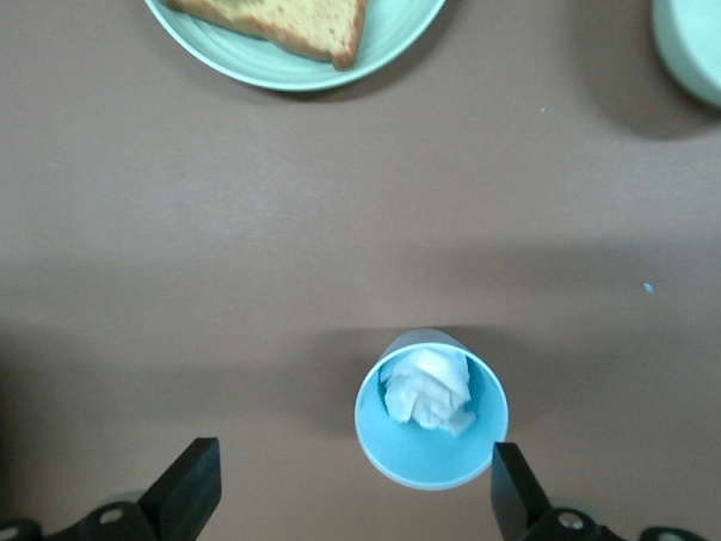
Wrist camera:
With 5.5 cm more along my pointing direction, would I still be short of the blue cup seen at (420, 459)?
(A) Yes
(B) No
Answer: (A)
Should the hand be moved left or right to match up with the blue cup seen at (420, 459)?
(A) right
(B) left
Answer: (A)
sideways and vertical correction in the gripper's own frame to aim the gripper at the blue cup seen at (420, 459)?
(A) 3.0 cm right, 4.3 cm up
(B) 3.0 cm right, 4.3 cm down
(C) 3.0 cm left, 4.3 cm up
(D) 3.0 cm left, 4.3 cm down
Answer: (B)
